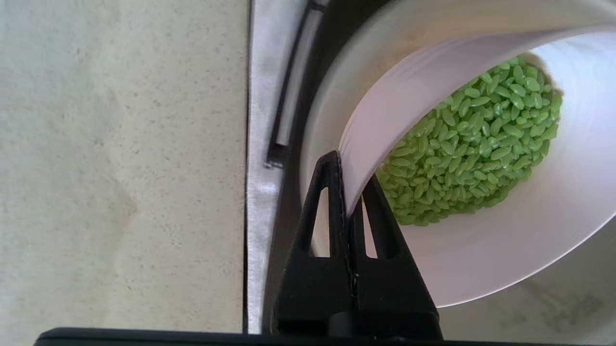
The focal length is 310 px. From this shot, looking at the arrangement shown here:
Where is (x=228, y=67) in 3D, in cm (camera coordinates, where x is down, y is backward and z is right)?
(-12.4, -34.2, -8.9)

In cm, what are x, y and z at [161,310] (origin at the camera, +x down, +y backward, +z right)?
(15.3, -36.3, -17.3)

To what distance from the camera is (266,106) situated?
1.116ft

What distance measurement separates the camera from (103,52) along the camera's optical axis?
1.096 ft

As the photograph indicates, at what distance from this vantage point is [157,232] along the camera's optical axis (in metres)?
0.356

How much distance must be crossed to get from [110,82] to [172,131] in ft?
0.275

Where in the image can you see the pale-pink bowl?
(505,250)

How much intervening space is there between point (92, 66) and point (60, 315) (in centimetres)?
28.7

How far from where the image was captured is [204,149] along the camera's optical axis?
1.151ft

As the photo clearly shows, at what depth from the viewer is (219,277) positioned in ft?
1.190

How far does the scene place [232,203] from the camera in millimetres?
357

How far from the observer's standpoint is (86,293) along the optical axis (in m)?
0.359

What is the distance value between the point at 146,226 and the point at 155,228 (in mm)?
11

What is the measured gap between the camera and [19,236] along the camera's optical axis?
0.352 m

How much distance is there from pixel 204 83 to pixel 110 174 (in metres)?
0.147
